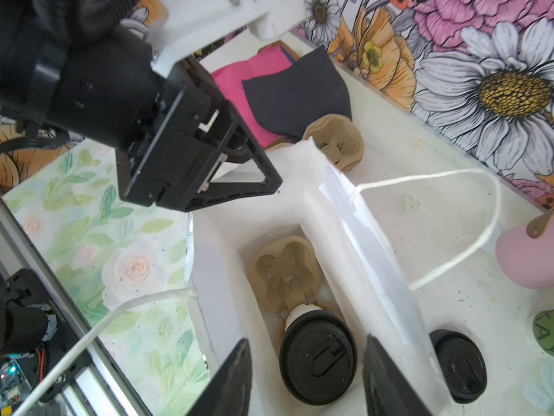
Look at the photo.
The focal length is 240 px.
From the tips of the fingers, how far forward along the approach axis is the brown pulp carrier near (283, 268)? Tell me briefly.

Approx. 0.267 m.

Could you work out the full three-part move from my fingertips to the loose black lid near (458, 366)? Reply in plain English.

0.225 m right, 0.260 m down and 0.158 m forward, relative to the hand.

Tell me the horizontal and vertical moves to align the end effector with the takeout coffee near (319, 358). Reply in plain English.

Needs 0.014 m right and 0.158 m down to point at the takeout coffee near (319, 358).

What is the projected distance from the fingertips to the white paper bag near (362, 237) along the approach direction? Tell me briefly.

Around 0.110 m to go.

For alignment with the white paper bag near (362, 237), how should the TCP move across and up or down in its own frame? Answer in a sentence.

The sideways and vertical offset from the gripper's axis to the white paper bag near (362, 237) is 0.048 m right and 0.022 m down.

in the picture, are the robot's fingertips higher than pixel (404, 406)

Yes.

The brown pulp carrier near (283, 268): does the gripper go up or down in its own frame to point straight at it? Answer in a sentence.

In gripper coordinates, pointing straight at the brown pulp carrier near (283, 268) requires the gripper to move down.

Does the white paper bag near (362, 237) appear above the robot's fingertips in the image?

Yes.

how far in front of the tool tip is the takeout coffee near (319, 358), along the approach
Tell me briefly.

0.103 m ahead.

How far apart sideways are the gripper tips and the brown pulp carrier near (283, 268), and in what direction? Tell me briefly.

0.038 m left.

